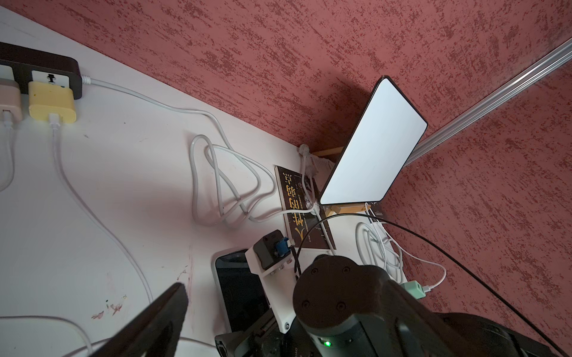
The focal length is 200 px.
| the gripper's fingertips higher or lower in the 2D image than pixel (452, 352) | higher |
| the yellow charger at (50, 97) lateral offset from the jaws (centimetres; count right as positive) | -31.6 |
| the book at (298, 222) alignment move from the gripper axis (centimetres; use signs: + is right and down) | (3.5, 21.2) |
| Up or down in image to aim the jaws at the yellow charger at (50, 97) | up |
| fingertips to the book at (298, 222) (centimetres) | 37.9 |
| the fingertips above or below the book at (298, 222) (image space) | below |
